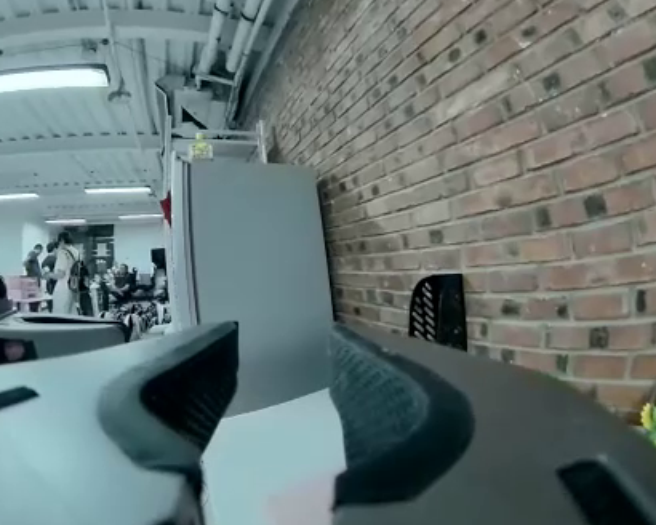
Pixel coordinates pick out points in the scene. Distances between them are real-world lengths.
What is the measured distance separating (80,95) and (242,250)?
8.591 feet

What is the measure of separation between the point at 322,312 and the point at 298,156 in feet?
2.494

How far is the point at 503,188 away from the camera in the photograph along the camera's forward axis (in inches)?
17.84

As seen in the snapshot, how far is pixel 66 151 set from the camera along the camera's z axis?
67.06 inches

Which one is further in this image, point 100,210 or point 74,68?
point 100,210

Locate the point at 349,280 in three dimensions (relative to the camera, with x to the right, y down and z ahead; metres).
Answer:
(0.083, 0.071, 0.952)

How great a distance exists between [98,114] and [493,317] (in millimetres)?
3463

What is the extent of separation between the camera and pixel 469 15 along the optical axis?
0.354m

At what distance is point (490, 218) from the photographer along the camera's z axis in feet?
1.611

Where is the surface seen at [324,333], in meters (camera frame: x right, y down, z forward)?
(-0.011, 0.270, 0.929)

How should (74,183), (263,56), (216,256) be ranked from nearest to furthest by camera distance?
(216,256) < (263,56) < (74,183)

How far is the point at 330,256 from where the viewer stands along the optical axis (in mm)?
1034

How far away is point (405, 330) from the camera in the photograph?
0.751m

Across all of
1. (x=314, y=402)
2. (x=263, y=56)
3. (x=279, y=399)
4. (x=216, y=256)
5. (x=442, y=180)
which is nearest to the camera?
(x=442, y=180)

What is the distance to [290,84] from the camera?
1073mm

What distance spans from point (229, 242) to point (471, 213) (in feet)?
2.232

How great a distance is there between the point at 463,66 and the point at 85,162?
4167 mm

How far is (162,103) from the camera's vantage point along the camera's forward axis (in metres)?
1.506

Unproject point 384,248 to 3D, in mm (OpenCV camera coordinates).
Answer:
(180, -40, 774)

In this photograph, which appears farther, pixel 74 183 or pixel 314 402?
pixel 74 183

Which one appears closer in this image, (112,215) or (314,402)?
(314,402)

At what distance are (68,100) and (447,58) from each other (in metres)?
3.148

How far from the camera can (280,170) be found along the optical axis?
0.828m
